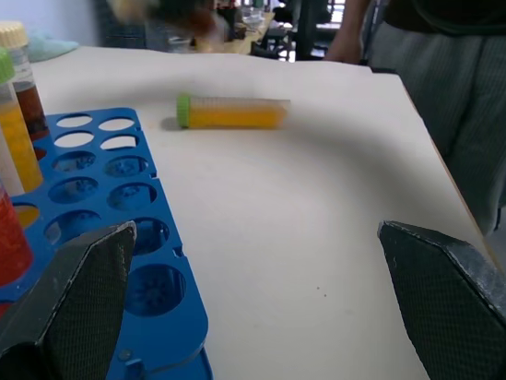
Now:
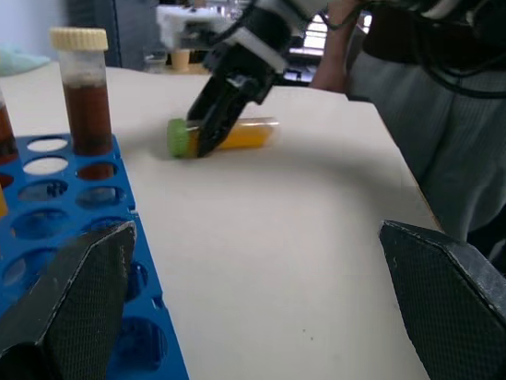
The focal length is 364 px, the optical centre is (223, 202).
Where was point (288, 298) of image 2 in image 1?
[299, 256]
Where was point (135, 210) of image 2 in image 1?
[156, 177]
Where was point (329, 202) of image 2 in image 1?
[342, 170]
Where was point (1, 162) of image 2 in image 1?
[34, 138]
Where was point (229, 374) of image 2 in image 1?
[244, 320]
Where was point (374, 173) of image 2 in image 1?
[389, 142]
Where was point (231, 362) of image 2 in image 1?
[246, 311]
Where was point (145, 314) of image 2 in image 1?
[166, 262]
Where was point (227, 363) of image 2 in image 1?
[242, 311]
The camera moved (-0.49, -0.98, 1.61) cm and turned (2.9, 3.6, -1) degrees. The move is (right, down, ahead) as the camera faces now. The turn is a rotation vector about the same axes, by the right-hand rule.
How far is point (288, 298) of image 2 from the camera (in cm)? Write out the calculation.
In image 1: (299, 256)
Lens distortion: small
Without the rotation = (299, 256) rotated by (-2.9, -3.6, 1) degrees = (275, 275)
Shift in y = 275 - 298 = -23 px
Pixels from centre = 275 - 202 = 73 px
Depth = (focal length * move down - pixels from centre * move ahead) / shift = (364 * (-0.98) - 73 * 1.61) / (-23) = (-356.72 - 117.53) / (-23) = -474.25 / (-23) = 20.6 cm
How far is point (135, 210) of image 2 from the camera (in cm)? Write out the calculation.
In image 1: (156, 177)
Lens distortion: small
Without the rotation = (156, 177) rotated by (-2.9, -3.6, 1) degrees = (133, 194)
Shift in y = 194 - 210 = -16 px
Pixels from centre = 194 - 202 = -8 px
Depth = (focal length * move down - pixels from centre * move ahead) / shift = (364 * (-0.98) - (-8) * 1.61) / (-16) = (-356.72 - (-12.88)) / (-16) = -343.84 / (-16) = 21.5 cm
